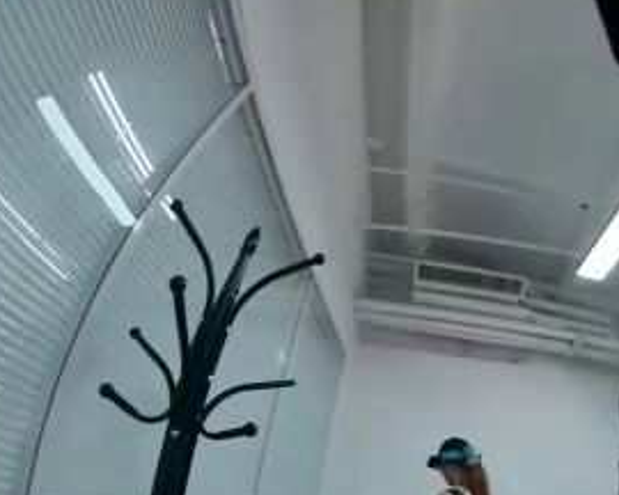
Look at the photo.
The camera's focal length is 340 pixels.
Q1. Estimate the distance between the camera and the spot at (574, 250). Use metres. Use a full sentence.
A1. The depth of the spot at (574, 250) is 2.59 meters.

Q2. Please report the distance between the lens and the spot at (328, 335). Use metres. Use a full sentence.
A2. The spot at (328, 335) is at a depth of 2.67 meters.

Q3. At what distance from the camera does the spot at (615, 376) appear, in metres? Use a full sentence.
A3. The distance from the camera to the spot at (615, 376) comes out to 2.52 meters.

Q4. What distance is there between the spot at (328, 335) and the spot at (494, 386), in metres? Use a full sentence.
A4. The spot at (328, 335) and the spot at (494, 386) sit about 1.68 meters from each other.

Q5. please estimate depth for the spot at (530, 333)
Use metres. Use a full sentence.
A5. From where the picture was taken, the spot at (530, 333) is about 2.65 meters away.

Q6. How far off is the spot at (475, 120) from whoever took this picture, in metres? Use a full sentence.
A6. Measured from the camera, the spot at (475, 120) is 2.33 meters away.

